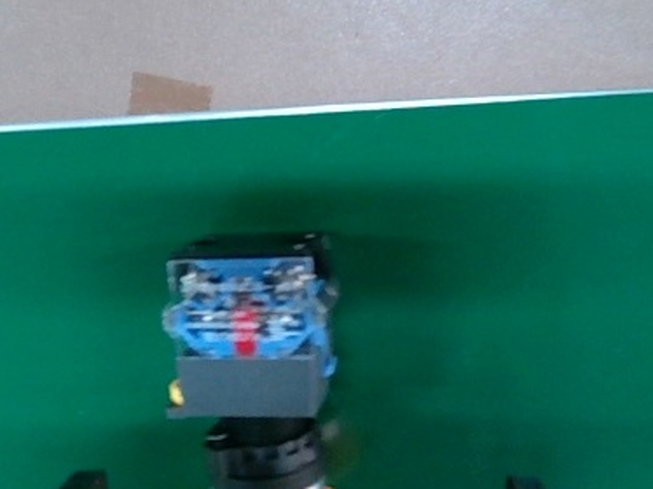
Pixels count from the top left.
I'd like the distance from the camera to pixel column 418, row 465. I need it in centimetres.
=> about 17.9 cm
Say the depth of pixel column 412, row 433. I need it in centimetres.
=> about 17.8 cm
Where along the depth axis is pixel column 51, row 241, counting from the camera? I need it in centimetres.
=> about 18.0 cm
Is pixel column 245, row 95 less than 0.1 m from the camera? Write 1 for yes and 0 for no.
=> 0
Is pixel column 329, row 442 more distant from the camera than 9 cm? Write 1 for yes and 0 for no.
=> 1
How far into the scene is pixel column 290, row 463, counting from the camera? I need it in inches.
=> about 6.1 in
